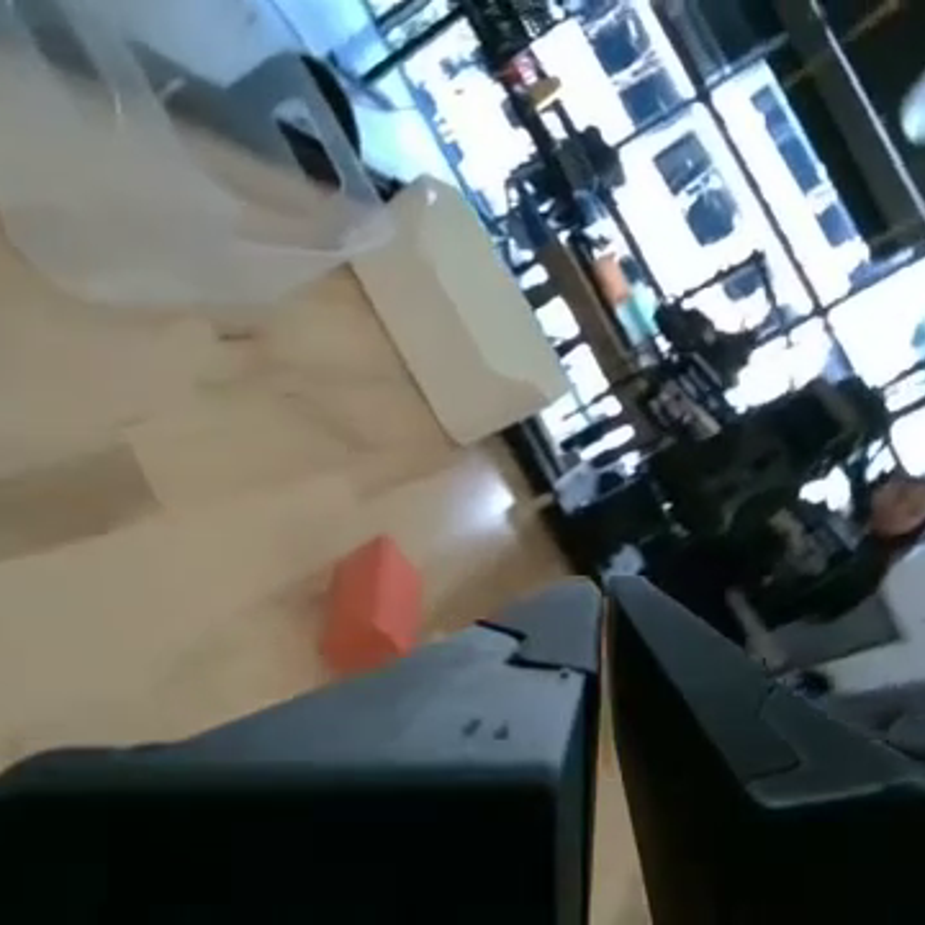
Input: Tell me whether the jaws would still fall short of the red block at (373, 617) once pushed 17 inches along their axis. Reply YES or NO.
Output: NO
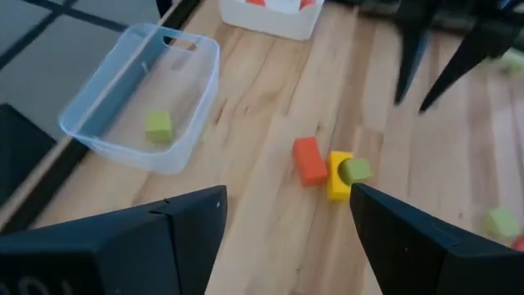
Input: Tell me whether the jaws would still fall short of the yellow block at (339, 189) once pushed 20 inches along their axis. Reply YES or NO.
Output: NO
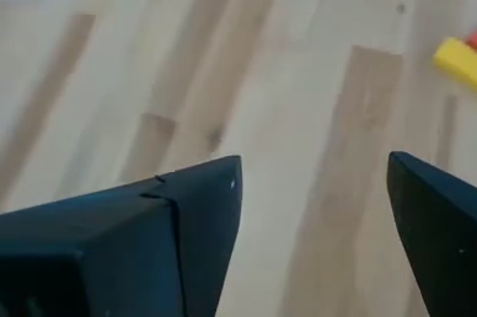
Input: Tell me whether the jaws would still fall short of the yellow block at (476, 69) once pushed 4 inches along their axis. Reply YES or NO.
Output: YES
